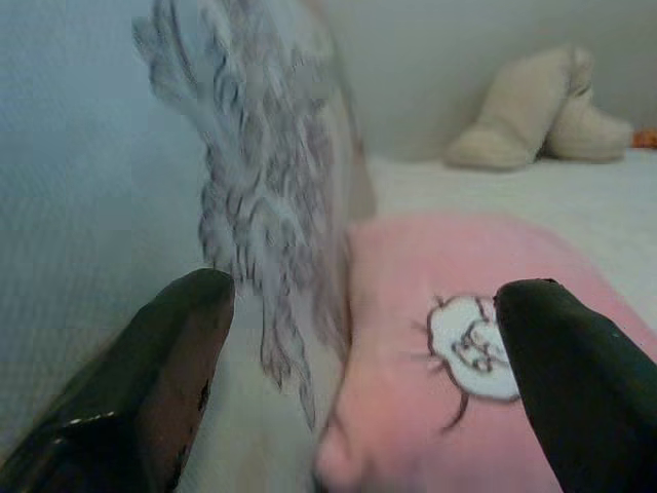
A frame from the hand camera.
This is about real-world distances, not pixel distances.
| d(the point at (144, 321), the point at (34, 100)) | 6 cm |
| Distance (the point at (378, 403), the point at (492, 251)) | 20 cm |
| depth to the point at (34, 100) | 9 cm |
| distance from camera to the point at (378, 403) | 25 cm |
